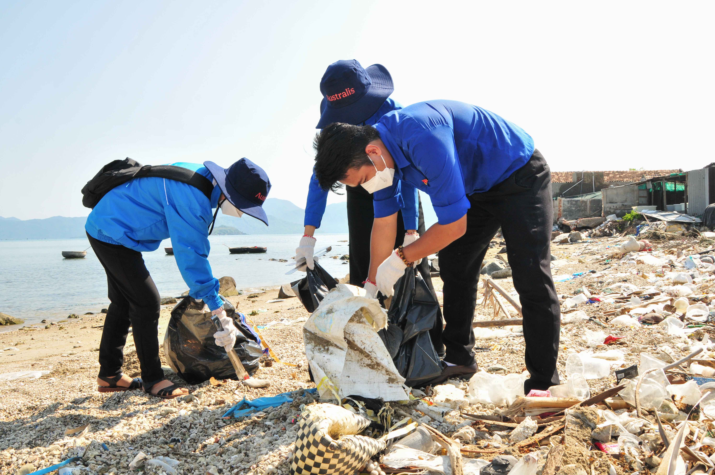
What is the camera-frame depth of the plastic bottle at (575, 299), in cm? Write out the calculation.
Edge pixels: (564, 304), (586, 296)
Real size parallel to the image plane ~ 23.7 cm
Size in pixels = sqrt((586 - 564)**2 + (304 - 296)**2) = 23 px
Focal length ~ 410 px
Distance = focal length * real size / size in pixels = 410 * 23.7 / 23 = 422.5 cm
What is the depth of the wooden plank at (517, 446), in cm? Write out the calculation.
Edge pixels: (462, 452), (564, 424)
Real size parallel to the image plane ~ 39.9 cm
Size in pixels = sqrt((564 - 462)**2 + (452 - 424)**2) = 106 px
Distance = focal length * real size / size in pixels = 410 * 39.9 / 106 = 154.3 cm
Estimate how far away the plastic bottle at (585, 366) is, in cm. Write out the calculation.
Edge pixels: (565, 363), (610, 369)
Real size parallel to the image plane ~ 23.9 cm
Size in pixels = sqrt((610 - 565)**2 + (369 - 363)**2) = 45 px
Distance = focal length * real size / size in pixels = 410 * 23.9 / 45 = 217.8 cm
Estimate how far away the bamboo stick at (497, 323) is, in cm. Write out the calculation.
Edge pixels: (472, 324), (522, 321)
Real size parallel to the image plane ~ 38.4 cm
Size in pixels = sqrt((522 - 472)**2 + (324 - 321)**2) = 50 px
Distance = focal length * real size / size in pixels = 410 * 38.4 / 50 = 314.9 cm
